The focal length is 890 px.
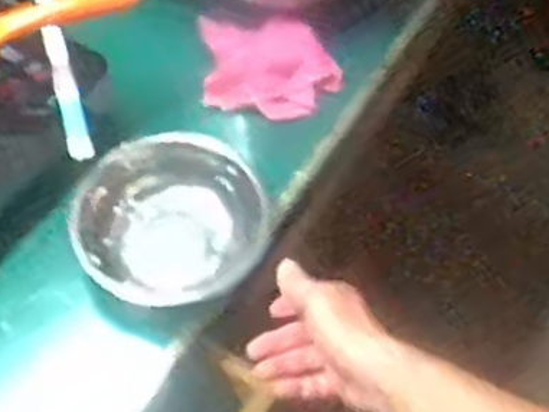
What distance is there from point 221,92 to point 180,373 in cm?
28.0

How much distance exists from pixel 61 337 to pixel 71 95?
211mm

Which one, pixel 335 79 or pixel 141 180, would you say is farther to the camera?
pixel 335 79

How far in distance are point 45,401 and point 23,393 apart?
19mm

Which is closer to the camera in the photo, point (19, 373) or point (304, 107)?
point (19, 373)

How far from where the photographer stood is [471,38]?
0.803 metres

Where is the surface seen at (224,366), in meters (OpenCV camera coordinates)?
(-0.045, 0.143, 0.791)

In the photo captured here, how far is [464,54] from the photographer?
0.808 m

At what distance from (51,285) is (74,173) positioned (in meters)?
0.098

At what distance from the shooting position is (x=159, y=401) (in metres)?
0.781

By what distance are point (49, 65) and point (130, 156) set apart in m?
0.122

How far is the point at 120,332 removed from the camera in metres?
0.777

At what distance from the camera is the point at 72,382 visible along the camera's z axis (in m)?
0.765

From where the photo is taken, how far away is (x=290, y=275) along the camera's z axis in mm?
670

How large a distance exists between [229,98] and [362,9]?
0.166m

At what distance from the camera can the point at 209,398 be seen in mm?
790

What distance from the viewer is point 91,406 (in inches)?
30.19

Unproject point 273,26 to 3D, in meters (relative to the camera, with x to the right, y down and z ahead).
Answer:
(-0.001, -0.185, 0.909)

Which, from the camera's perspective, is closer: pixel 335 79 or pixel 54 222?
pixel 54 222

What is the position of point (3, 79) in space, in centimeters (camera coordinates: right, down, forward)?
(-24.8, -11.6, 81.7)

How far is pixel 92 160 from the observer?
76.6 centimetres
